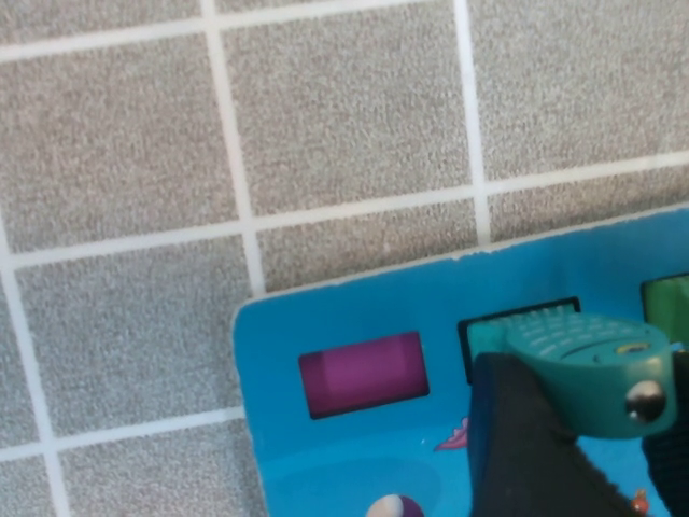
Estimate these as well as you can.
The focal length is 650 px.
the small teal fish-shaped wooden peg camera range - 0.100 m
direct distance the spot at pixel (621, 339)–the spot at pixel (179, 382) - 0.087 m
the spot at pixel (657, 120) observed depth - 0.136 m
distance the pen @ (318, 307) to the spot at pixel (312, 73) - No pen in view
